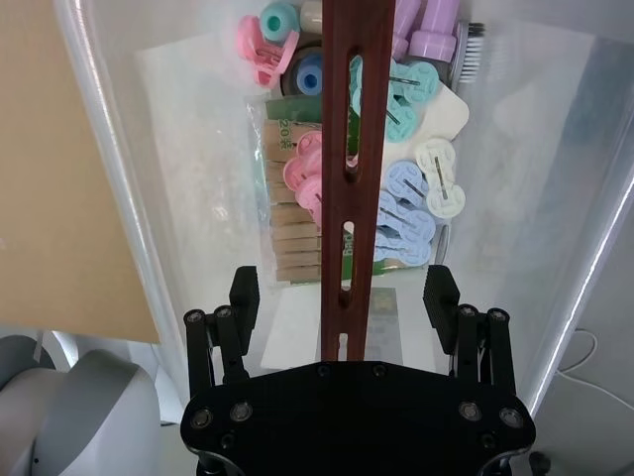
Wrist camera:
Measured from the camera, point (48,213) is 41.4 cm away.
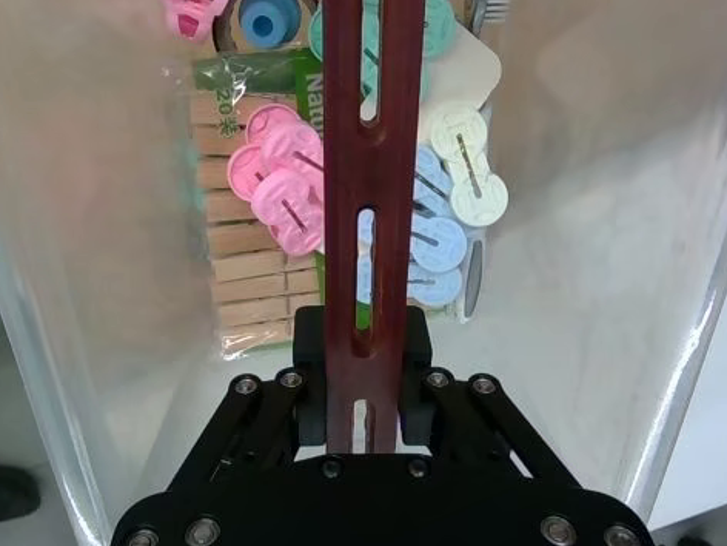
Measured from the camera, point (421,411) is 15.7 cm away.
